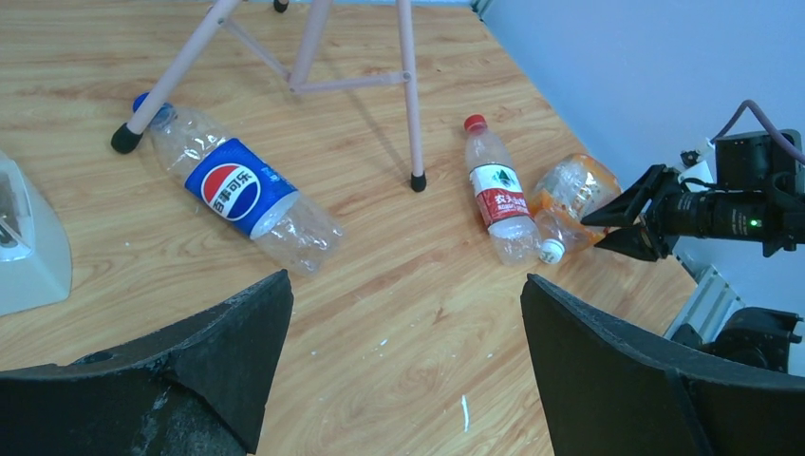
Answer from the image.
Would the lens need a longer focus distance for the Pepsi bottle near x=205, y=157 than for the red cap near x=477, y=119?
no

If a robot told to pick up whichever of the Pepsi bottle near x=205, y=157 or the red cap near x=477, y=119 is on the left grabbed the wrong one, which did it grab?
the red cap

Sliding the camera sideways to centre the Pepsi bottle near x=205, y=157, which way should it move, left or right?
left

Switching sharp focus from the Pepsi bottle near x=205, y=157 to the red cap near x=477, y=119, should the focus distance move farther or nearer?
farther

